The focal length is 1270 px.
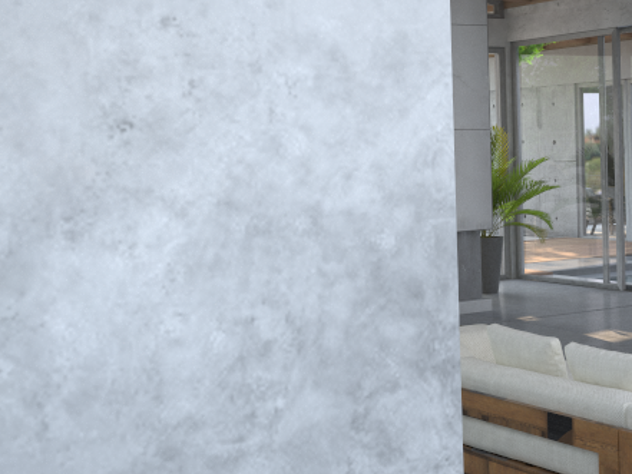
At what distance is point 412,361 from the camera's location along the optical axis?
1.83 meters

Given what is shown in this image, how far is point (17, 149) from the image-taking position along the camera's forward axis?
5.09 feet

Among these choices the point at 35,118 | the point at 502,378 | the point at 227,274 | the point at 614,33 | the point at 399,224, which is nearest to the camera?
the point at 35,118

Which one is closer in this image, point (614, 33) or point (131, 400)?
point (131, 400)

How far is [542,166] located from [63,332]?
42.2ft

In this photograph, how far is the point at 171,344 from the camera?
5.42 ft

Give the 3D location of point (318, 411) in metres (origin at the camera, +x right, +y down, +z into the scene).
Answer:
(0.00, 0.24, 1.76)

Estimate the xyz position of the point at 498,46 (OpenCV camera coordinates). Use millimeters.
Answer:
(2078, -2179, 14368)

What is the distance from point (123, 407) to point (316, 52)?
0.53 m

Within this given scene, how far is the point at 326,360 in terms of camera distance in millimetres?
1760

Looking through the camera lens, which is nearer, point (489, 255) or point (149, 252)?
point (149, 252)

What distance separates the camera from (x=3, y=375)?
5.10 feet

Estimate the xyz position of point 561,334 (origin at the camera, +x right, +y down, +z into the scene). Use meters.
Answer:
(2.00, 0.80, 10.26)

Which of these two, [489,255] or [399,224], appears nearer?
[399,224]

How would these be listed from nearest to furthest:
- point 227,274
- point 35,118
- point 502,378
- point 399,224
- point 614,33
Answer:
point 35,118
point 227,274
point 399,224
point 502,378
point 614,33

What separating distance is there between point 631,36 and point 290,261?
11.7 m

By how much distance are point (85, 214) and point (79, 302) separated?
0.11 metres

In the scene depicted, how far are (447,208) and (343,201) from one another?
0.17 meters

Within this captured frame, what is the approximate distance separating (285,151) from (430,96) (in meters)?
0.25

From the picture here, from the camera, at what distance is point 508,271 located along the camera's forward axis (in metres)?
14.6

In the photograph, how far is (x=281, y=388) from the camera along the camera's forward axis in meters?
1.73

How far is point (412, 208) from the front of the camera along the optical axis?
5.95 feet

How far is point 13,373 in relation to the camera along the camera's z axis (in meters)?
1.56
